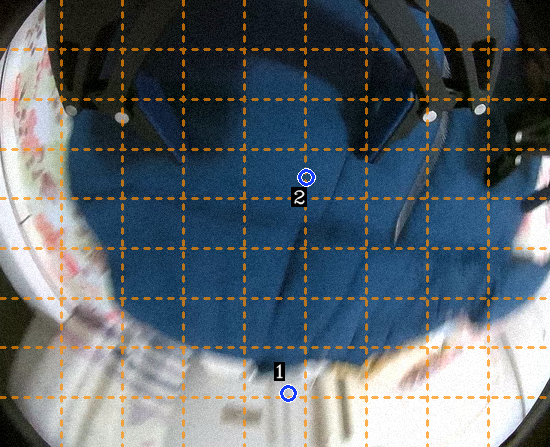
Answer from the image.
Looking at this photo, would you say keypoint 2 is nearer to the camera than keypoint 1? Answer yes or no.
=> Yes
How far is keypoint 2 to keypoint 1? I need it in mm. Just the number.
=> 1035
